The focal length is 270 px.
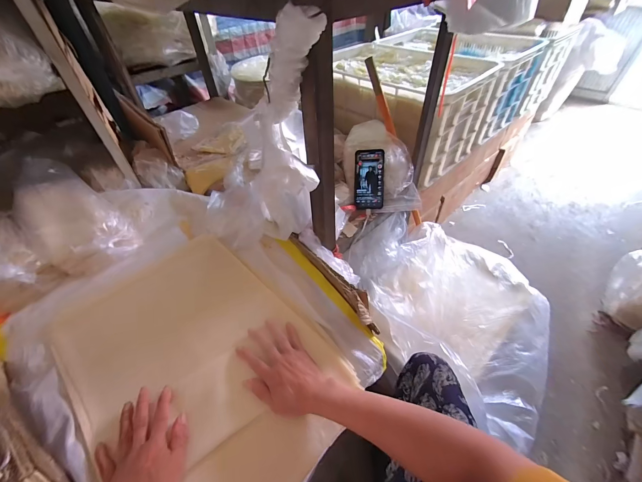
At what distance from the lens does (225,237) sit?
25.39 inches

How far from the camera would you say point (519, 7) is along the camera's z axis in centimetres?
44.8

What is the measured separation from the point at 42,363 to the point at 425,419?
60.7 cm

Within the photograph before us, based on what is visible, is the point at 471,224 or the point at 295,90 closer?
the point at 295,90

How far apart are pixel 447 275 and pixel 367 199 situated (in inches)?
13.03

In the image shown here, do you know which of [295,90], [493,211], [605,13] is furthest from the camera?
[605,13]

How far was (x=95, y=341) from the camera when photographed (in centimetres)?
48.1

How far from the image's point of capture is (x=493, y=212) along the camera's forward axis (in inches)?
56.21

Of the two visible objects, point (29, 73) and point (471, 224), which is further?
point (471, 224)

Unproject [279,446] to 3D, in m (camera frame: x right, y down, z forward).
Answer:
(-0.059, 0.290, 0.387)

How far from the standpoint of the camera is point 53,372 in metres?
0.45

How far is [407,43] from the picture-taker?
1274 mm

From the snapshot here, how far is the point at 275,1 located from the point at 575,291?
146.2 centimetres

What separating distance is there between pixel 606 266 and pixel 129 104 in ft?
5.96

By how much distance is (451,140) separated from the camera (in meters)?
0.91

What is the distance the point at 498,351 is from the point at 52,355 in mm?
976

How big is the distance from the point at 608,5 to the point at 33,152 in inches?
115.42

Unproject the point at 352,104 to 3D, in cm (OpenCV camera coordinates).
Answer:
(10.9, -47.4, 95.0)

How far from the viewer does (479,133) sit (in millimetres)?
1069

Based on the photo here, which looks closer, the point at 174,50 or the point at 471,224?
the point at 174,50

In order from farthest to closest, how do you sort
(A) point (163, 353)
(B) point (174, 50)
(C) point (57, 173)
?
1. (B) point (174, 50)
2. (C) point (57, 173)
3. (A) point (163, 353)

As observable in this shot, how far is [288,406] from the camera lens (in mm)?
385

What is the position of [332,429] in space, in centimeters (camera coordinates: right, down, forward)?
(1.6, 27.7, 40.2)
